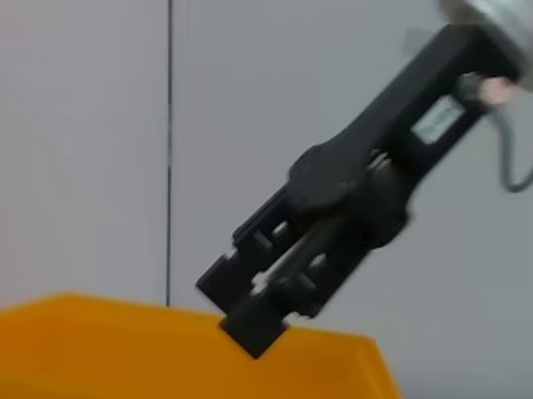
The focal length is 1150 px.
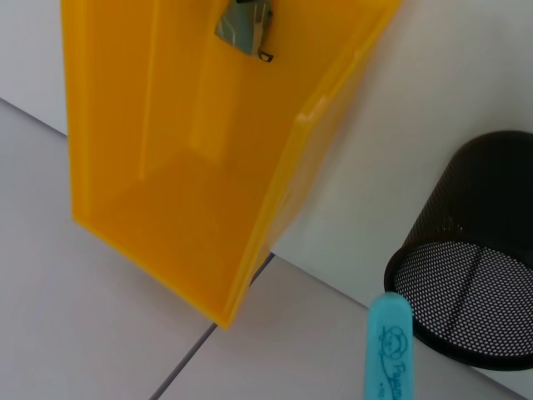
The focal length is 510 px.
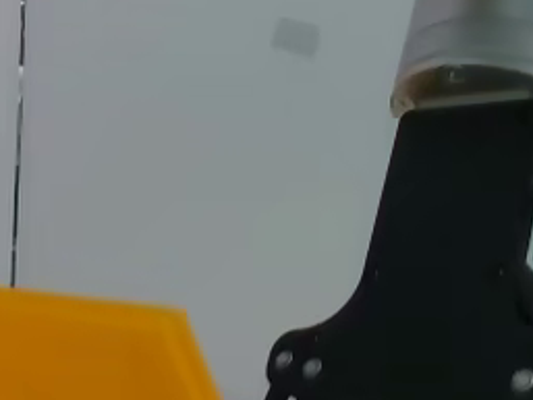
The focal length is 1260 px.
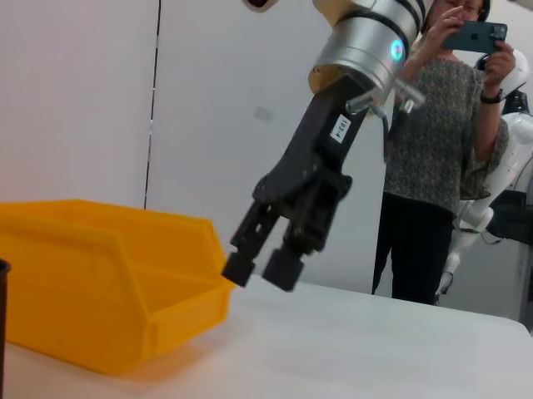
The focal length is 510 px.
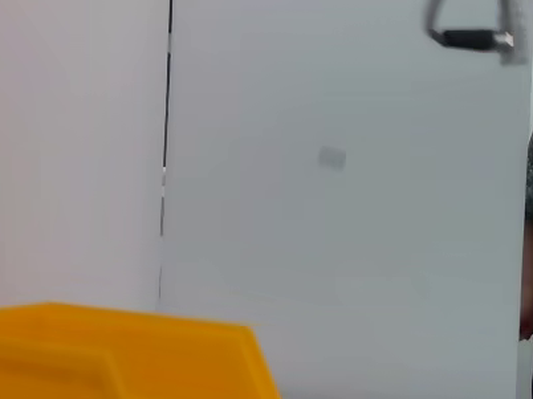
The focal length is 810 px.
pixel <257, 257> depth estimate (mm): 893
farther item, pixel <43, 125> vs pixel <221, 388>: pixel <43, 125>
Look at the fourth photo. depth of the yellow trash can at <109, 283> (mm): 399
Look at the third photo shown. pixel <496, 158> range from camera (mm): 351
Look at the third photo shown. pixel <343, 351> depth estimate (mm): 344
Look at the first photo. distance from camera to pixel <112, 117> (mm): 822
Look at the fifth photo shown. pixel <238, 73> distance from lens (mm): 907
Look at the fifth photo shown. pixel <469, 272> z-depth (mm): 822
